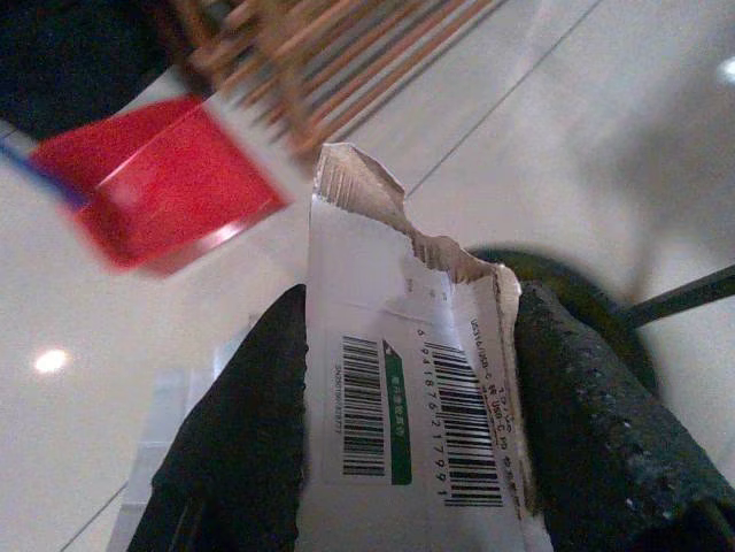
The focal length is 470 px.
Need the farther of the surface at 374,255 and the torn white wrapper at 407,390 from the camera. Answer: the surface at 374,255
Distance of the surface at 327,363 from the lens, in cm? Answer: 8.3 centimeters
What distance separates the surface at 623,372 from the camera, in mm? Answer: 68 millimeters
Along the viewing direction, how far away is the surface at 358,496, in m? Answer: 0.071 meters
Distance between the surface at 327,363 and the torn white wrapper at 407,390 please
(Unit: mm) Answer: 16 millimeters
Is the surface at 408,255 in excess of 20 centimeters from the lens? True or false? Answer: false
